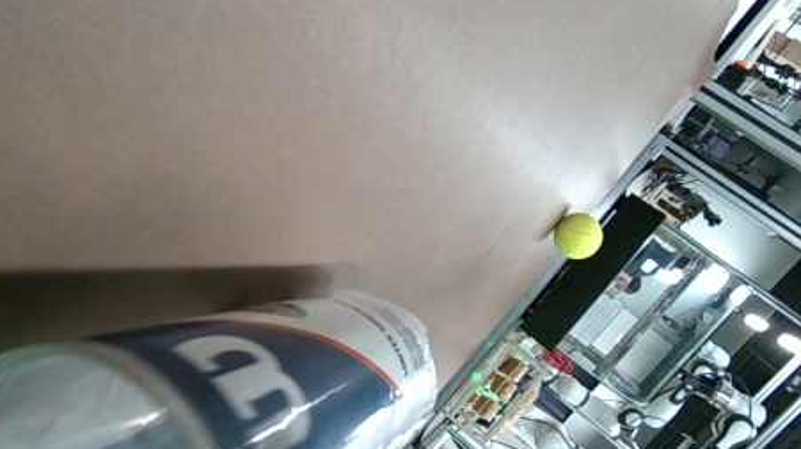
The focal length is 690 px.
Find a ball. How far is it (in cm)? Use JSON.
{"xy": [578, 236], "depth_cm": 97.7}
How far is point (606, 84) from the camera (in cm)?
53.6
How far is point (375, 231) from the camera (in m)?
0.316
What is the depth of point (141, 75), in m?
0.129
